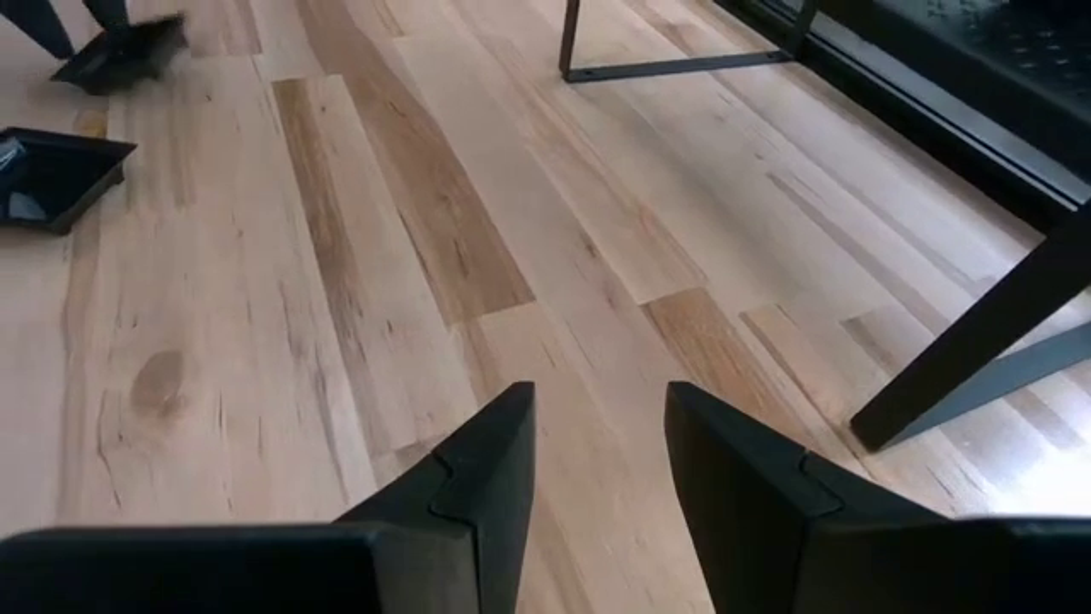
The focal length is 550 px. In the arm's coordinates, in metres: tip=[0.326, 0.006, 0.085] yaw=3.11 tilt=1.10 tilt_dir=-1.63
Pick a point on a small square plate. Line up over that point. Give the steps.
Small square plate: at (58, 178)
Going straight down, the gripper lands at: (577, 570)
Gap right in the image ≈ -0.250 m
Gap up in the image ≈ 0.166 m
Image right, in the arm's axes = (cos(yaw), sin(yaw)) = (cos(3.11), sin(3.11)) = (-1.000, 0.032)
Image up, in the arm's axes = (-sin(yaw), cos(yaw)) = (-0.032, -1.000)
Move = gap right · image right + gap up · image up = -0.250 · (-1.000, 0.032) + 0.166 · (-0.032, -1.000) = (0.245, -0.174) m
New position = tip + move = (0.326, 0.006) + (0.245, -0.174) = (0.571, -0.168) m
Distance to move = √(0.245² + (-0.174)²) = 0.301 m
Lined up before the move (within 0.02 m)? 0.301 ≥ 0.02, so no
